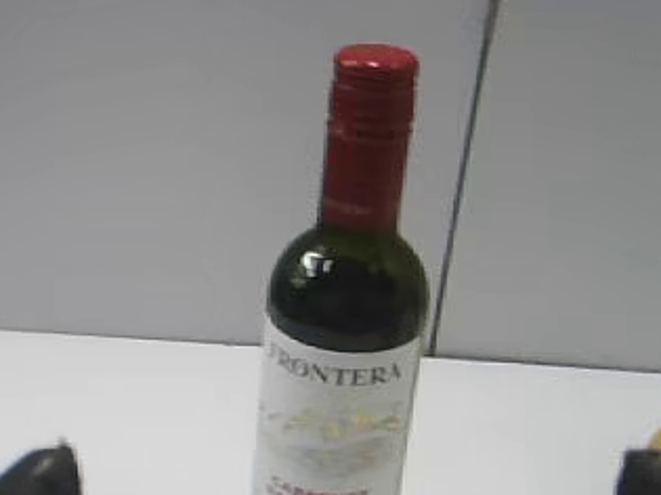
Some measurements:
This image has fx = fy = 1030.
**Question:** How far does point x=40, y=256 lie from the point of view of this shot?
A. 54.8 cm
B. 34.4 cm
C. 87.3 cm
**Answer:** A.

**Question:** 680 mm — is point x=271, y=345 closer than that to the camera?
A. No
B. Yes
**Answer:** B.

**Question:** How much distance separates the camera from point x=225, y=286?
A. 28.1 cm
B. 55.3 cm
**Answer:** B.

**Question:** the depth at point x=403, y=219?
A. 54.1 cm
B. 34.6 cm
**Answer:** A.

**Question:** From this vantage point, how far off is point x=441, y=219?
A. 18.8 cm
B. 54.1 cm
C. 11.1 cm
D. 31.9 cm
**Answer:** B.

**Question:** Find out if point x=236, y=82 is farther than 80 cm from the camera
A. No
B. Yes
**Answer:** A.

